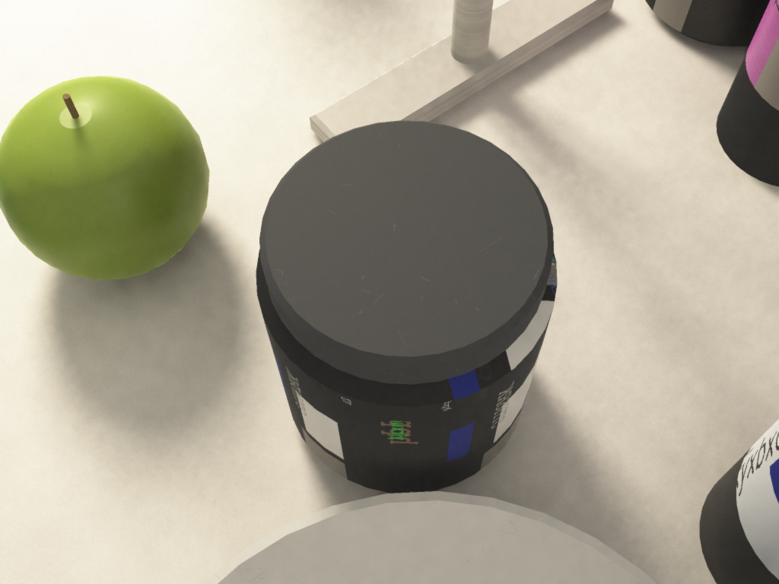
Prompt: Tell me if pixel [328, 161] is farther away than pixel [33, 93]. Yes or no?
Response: no

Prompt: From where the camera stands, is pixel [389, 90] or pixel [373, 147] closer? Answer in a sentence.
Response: Looking at pixel [389, 90] and pixel [373, 147], what sits nearer the lens is pixel [373, 147].

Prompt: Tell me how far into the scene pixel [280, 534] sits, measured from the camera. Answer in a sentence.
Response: The camera sees pixel [280, 534] at a depth of 27.2 centimeters.

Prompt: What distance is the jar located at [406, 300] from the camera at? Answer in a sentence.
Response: The distance from the camera to the jar located at [406, 300] comes out to 23.6 centimeters.

